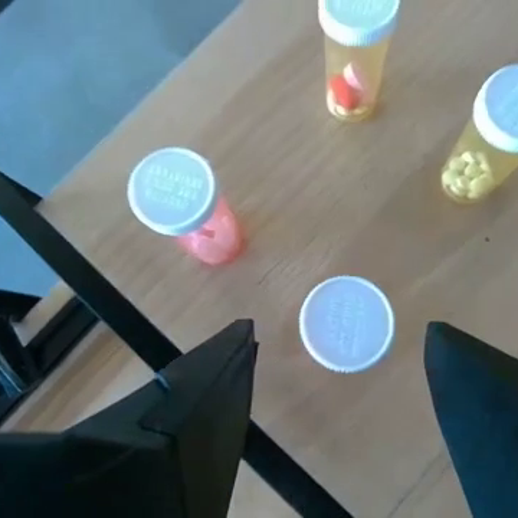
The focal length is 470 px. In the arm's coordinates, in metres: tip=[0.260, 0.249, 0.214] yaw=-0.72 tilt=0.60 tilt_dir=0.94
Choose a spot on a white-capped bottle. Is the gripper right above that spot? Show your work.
White-capped bottle: at (347, 324)
Spot straight below the gripper: (348, 349)
Offset right in the image ≈ 0.000 m
Offset up in the image ≈ 0.006 m
Image right, in the arm's axes = (cos(yaw), sin(yaw)) = (cos(-0.72), sin(-0.72)) = (0.752, -0.659)
Image up, in the arm's axes = (-sin(yaw), cos(yaw)) = (0.659, 0.752)
Move = offset right × image right + offset up × image up = 0.000 × (0.752, -0.659) + 0.006 × (0.659, 0.752) = (0.004, 0.005) m
Target = tip + move = (0.260, 0.249) + (0.004, 0.005) = (0.264, 0.254) m
Length of the move = √(0.004² + 0.005²) = 0.006 m
Lined up (within 0.02 m)? 0.006 < 0.02, so yes
